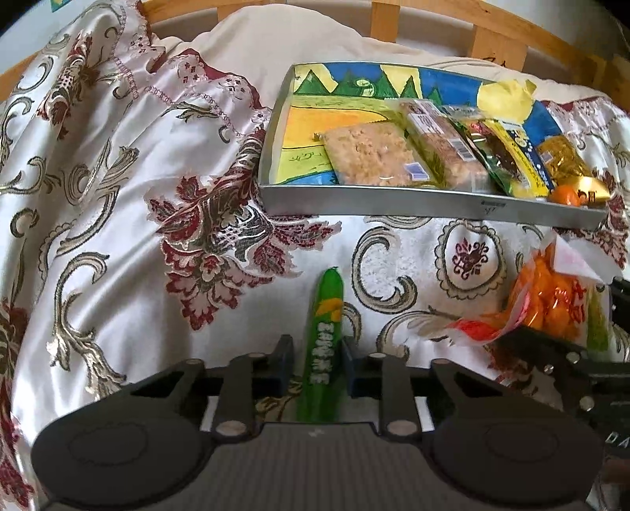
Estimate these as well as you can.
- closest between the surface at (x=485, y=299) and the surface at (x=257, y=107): the surface at (x=485, y=299)
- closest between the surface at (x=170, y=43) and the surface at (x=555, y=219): the surface at (x=555, y=219)
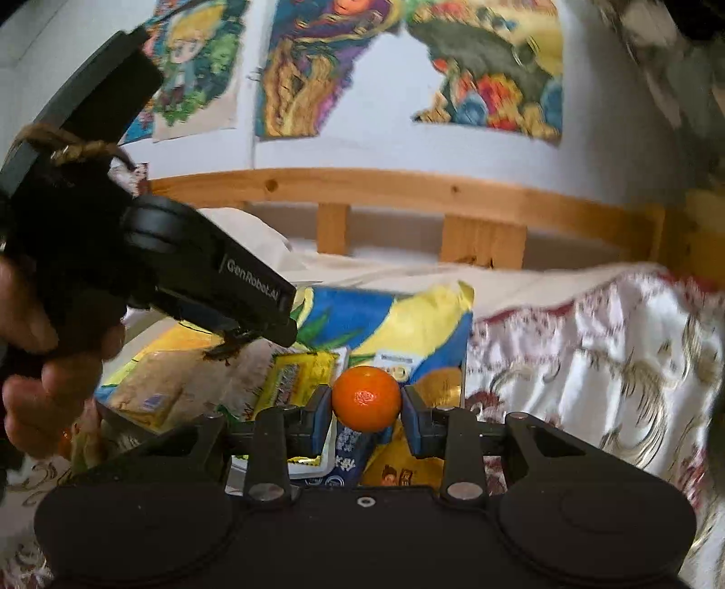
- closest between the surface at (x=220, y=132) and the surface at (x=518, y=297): the surface at (x=518, y=297)
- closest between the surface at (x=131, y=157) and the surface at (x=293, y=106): the surface at (x=293, y=106)
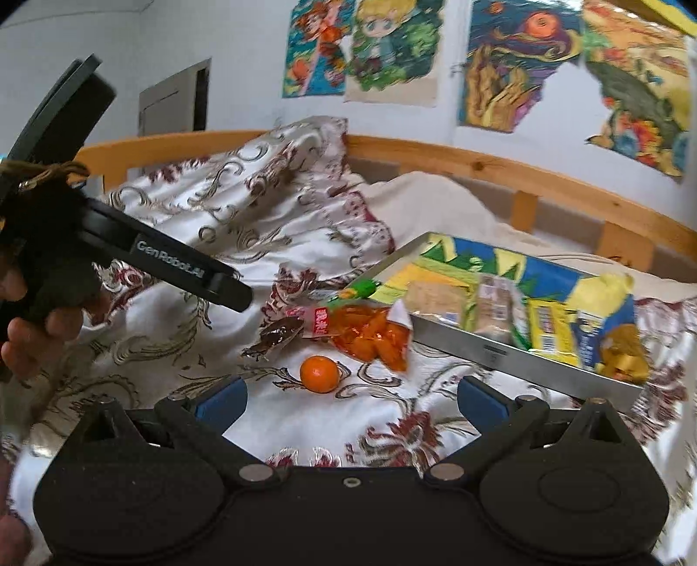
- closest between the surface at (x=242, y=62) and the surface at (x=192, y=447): the surface at (x=192, y=447)
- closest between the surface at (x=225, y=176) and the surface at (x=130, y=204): the surface at (x=130, y=204)
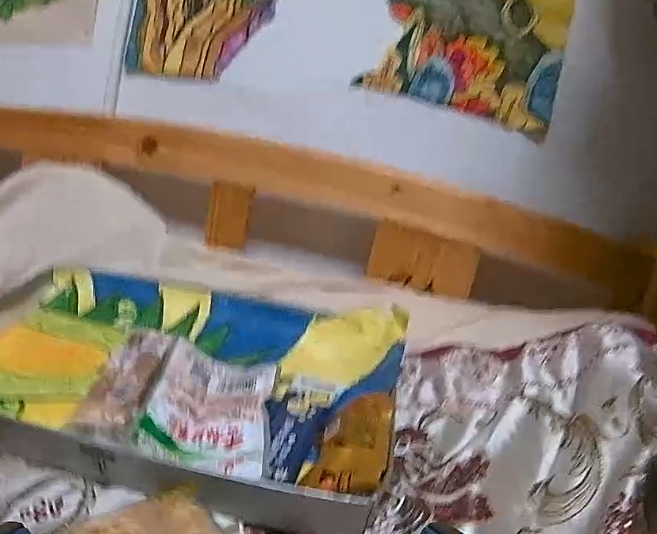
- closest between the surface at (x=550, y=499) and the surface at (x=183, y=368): the surface at (x=550, y=499)
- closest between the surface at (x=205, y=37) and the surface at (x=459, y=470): the surface at (x=459, y=470)
